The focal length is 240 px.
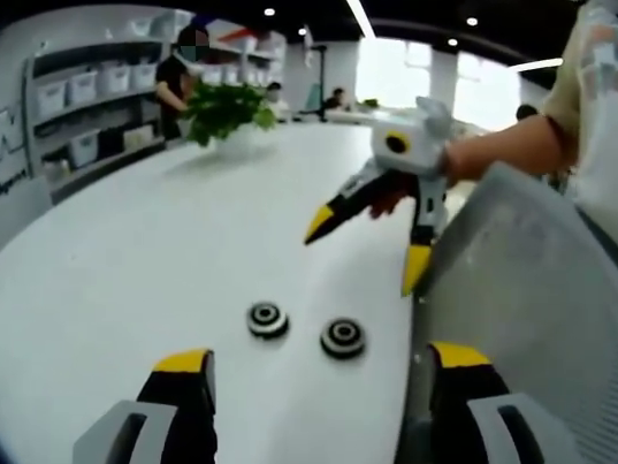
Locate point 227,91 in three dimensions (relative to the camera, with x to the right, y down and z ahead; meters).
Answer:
(-0.273, -0.464, 0.684)

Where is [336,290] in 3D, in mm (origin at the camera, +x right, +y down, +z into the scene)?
(33, 71, 290)

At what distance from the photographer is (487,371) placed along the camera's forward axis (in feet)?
0.22

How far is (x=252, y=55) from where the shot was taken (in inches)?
112.92

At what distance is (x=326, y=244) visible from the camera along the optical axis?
0.37 meters

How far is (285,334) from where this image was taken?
0.23 meters

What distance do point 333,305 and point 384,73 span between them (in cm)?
493.0

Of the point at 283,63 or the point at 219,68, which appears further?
the point at 283,63

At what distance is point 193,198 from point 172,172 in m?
0.32

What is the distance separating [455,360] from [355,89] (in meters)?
4.97

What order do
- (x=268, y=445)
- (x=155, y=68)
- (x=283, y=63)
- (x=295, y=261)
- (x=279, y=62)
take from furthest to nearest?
(x=283, y=63)
(x=279, y=62)
(x=155, y=68)
(x=295, y=261)
(x=268, y=445)

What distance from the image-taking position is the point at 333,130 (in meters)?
1.42

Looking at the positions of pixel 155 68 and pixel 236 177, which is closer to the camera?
pixel 236 177

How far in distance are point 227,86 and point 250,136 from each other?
7.95 inches

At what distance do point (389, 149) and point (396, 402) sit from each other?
0.792ft

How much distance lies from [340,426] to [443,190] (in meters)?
0.25

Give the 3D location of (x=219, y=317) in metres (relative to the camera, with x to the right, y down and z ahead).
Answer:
(-0.101, 0.094, 0.249)

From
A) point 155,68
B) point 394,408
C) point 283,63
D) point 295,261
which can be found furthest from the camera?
point 283,63

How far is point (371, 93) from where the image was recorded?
13.321 ft

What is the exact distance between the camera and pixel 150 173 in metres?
0.76

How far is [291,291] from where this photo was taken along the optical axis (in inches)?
11.29

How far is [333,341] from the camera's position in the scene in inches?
8.24
